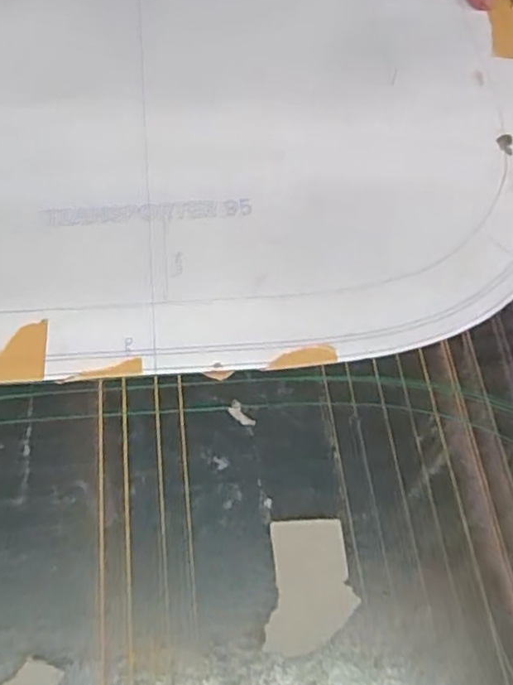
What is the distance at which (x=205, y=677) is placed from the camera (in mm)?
249

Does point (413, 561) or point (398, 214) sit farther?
point (398, 214)

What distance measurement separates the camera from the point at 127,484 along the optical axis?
0.845 feet

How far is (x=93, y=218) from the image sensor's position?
272 mm

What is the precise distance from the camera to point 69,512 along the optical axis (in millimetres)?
253

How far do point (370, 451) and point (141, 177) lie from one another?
0.153 metres

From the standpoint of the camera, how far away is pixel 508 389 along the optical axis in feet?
0.908

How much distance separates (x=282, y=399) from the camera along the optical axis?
269mm

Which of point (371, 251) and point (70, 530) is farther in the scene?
point (371, 251)

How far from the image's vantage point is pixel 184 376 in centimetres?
26.7

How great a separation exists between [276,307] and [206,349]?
0.036m

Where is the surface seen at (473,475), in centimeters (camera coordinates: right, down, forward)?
(8.0, 4.4, 27.0)

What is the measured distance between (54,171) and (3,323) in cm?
7.7

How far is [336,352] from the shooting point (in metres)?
0.274

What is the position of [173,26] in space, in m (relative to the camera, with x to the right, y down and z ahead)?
(-0.045, -0.178, 0.302)

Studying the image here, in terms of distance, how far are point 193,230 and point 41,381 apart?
9.4cm

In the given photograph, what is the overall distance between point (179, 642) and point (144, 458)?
0.195ft

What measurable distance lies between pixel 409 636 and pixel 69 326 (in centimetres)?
16.6

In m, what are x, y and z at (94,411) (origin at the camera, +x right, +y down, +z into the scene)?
(-0.069, 0.026, 0.261)

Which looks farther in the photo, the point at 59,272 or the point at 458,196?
the point at 458,196

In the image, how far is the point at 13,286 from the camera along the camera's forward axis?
0.868ft
